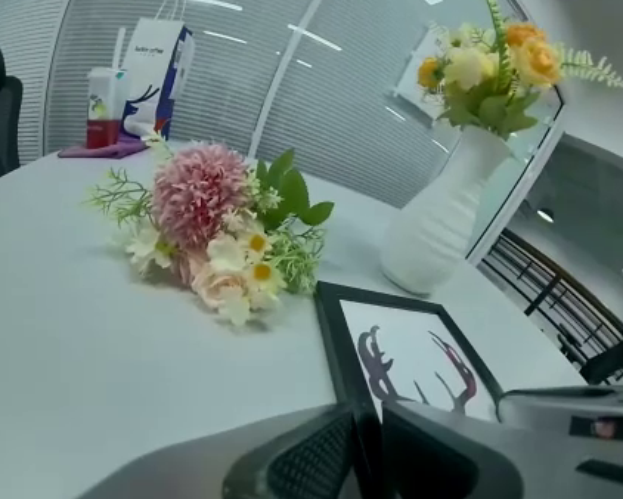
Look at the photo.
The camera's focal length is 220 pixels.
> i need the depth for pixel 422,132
about 114.8 centimeters
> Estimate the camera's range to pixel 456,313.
about 24.2 centimeters
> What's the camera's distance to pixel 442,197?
about 20.8 centimeters
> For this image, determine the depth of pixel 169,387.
about 9.3 centimeters
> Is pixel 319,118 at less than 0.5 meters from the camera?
no
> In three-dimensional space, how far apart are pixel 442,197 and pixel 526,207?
about 589.0 centimeters
